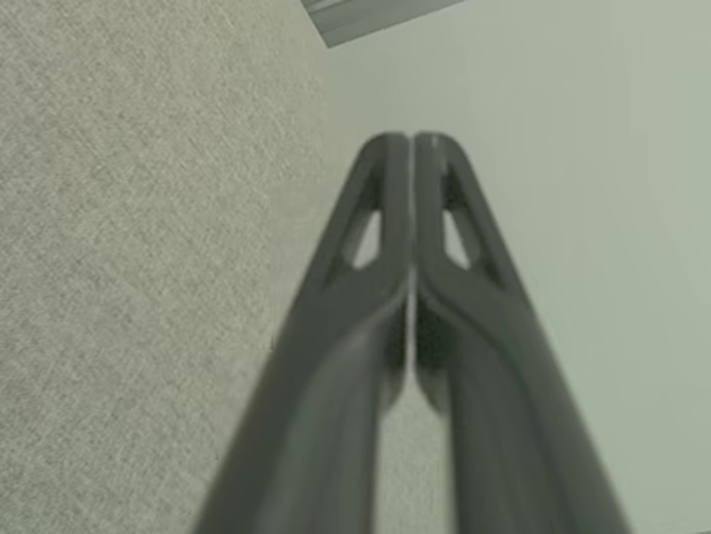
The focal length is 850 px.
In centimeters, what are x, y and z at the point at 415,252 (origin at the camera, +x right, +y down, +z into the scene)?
(0.6, -0.2, 8.5)

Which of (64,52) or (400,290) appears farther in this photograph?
(64,52)

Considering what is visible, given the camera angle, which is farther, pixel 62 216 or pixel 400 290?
pixel 62 216

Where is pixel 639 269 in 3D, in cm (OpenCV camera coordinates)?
(32.7, 0.2, 97.0)

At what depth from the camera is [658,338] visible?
3.425 feet

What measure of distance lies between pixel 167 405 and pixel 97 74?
0.105m

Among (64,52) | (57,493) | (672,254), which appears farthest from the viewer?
(672,254)

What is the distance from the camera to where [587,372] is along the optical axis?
109.8 centimetres

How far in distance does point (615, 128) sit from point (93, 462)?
714 millimetres

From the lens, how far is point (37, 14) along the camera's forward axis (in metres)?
0.245

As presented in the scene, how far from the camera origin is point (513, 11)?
2.496 feet

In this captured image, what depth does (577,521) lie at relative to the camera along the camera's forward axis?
2.41 inches

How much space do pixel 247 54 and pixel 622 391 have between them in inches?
35.06

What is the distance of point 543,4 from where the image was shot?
0.752 m

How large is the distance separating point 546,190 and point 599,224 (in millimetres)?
78

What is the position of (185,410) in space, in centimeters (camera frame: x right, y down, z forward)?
(-5.2, 4.3, 27.3)

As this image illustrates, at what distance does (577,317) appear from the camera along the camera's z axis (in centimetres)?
103.2

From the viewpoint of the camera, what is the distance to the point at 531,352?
7.4cm

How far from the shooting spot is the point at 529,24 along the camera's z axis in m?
0.769

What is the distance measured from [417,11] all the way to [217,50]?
1.567 ft

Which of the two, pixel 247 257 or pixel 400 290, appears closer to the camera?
pixel 400 290

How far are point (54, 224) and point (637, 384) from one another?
0.991 metres

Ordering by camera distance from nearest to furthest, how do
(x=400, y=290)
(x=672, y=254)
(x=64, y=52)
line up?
(x=400, y=290) < (x=64, y=52) < (x=672, y=254)
